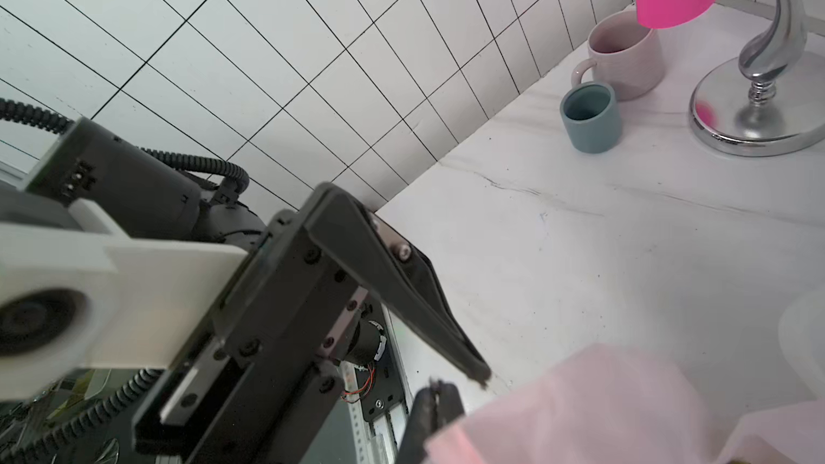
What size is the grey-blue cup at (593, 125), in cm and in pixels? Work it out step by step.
Actual span: about 9.8 cm
Edges: (582, 84), (600, 151)
Span in the image = sqrt((600 - 582)^2 + (151 - 84)^2) = 69 px
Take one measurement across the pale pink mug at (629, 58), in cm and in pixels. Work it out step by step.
Actual span: about 12.1 cm
Edges: (588, 41), (664, 74)
Span in the image = sqrt((664 - 588)^2 + (74 - 41)^2) = 83 px
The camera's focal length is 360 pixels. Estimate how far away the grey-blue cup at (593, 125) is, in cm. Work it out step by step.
Distance from the camera = focal length * actual span / span in the image = 360 * 9.8 / 69 = 51.1 cm
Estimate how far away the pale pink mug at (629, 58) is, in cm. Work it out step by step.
Distance from the camera = focal length * actual span / span in the image = 360 * 12.1 / 83 = 52.5 cm
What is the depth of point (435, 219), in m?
0.660
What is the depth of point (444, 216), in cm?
65.4
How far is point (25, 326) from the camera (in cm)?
8.9
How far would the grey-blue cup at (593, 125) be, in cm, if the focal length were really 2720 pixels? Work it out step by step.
Distance from the camera = focal length * actual span / span in the image = 2720 * 9.8 / 69 = 386.3 cm
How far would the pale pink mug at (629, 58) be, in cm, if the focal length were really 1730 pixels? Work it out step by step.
Distance from the camera = focal length * actual span / span in the image = 1730 * 12.1 / 83 = 252.2 cm
